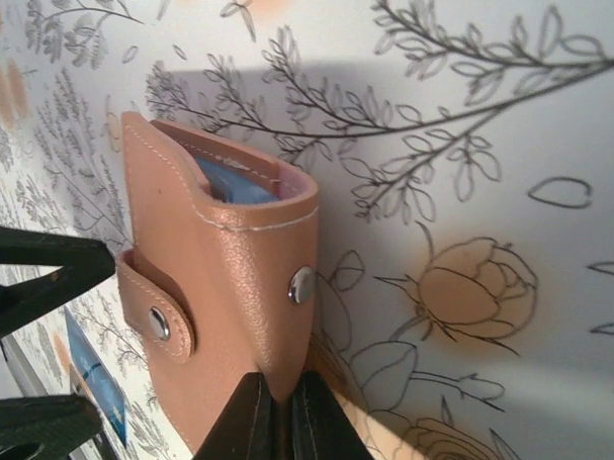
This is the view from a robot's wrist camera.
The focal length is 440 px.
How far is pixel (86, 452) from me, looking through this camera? 0.369 m
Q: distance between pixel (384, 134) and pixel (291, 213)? 0.020 m
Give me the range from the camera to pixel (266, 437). 0.070 m
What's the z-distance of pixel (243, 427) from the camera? 0.065 m
